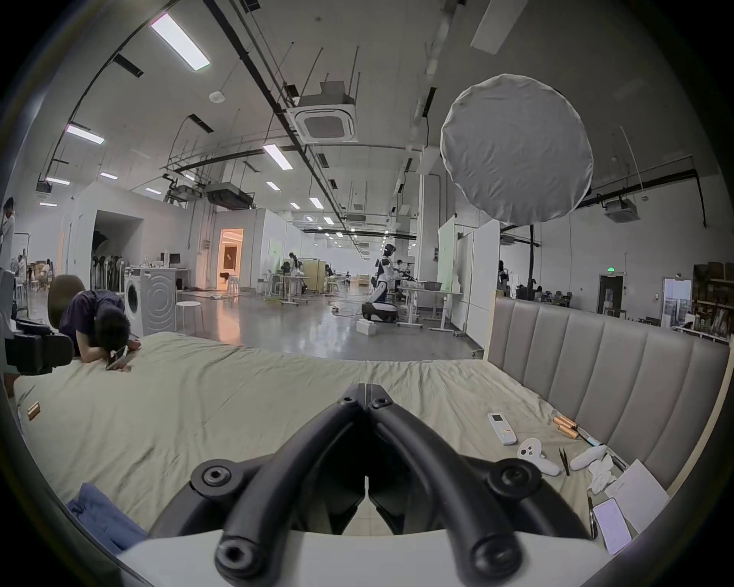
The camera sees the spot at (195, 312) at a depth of 2.1 meters.
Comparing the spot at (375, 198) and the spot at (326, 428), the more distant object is the spot at (375, 198).
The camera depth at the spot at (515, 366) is 0.8 meters.
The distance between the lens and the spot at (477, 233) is 3.1 meters.
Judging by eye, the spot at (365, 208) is 7.6 meters from the camera.
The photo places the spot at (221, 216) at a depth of 6.4 meters.
